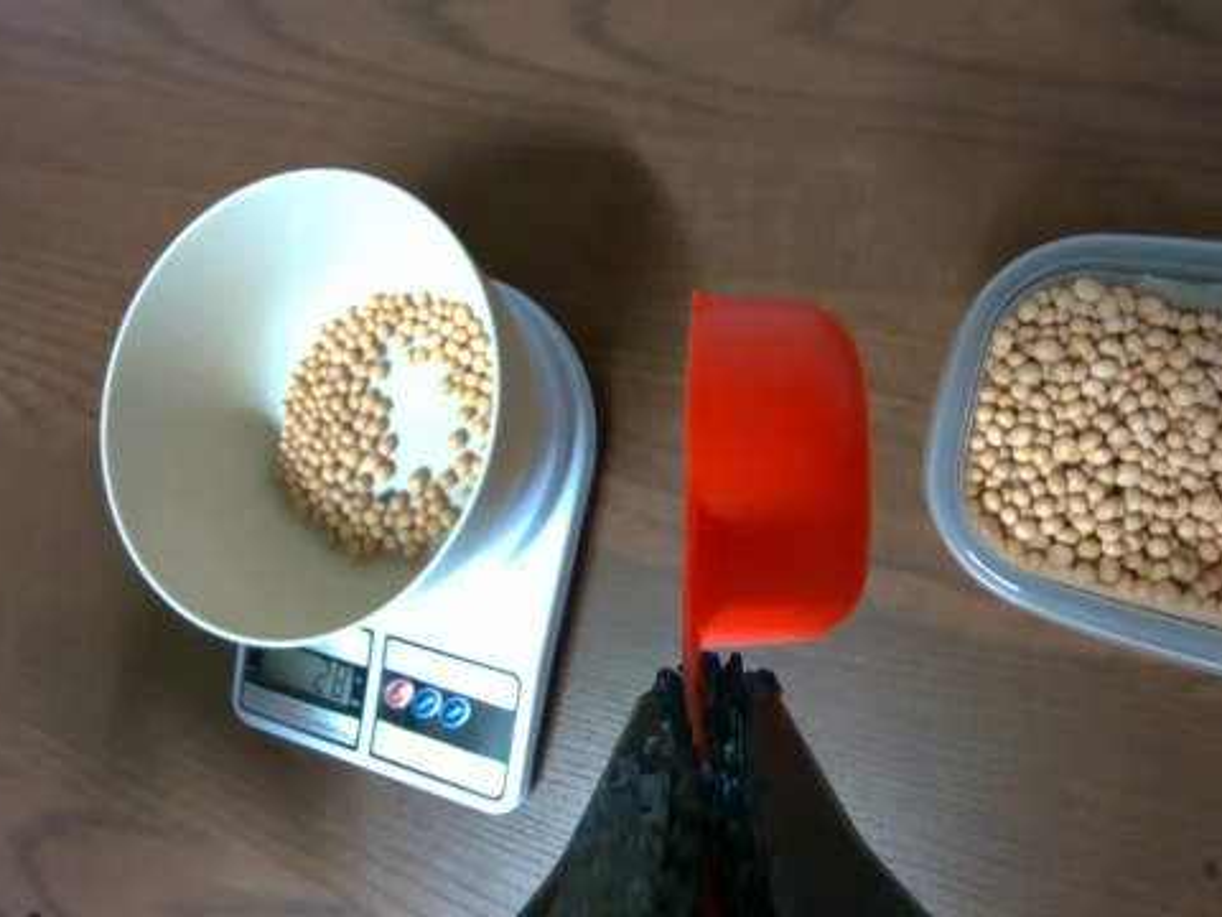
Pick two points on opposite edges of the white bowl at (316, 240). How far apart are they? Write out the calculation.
Actual span ≈ 15.9 cm
Edges: (178, 237), (426, 580)
Span in the image = sqrt((426 - 178)^2 + (580 - 237)^2) = 423 px
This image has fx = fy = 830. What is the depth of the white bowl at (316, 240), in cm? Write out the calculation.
Distance = focal length * actual span / span in the image = 830 * 15.9 / 423 = 31.2 cm
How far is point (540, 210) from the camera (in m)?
0.38
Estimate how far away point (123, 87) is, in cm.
46.5
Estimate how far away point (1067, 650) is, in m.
0.30
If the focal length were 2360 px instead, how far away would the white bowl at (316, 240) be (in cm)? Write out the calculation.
Distance = focal length * actual span / span in the image = 2360 * 15.9 / 423 = 88.7 cm
